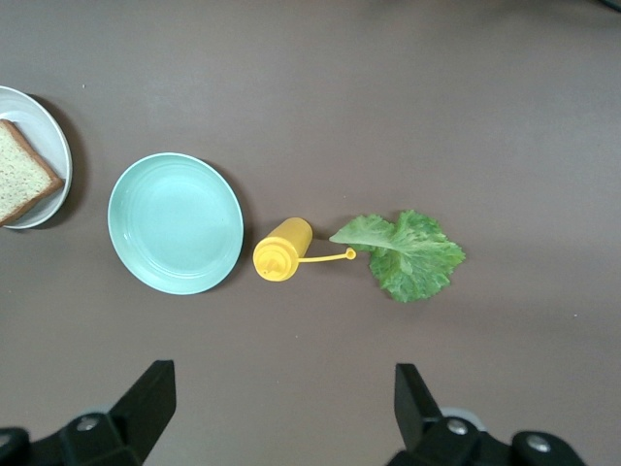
For someone opposite the camera, to bring the lettuce leaf closer to the yellow squeeze bottle at (278,252), should I say move it to your right or left?
1) right 2) left
1
After a left-right flip of the picture, where would the lettuce leaf sit relative to the yellow squeeze bottle at (278,252): left or right?
1) left 2) right
1
After turning this image 90 degrees to the left, is the mint green plate at (176,222) in the top or bottom half?
1) top 2) bottom
2
Before grasping, the arm should get the mint green plate at (176,222) into the image centre. Should the camera yaw right or left?
1) left 2) right
1
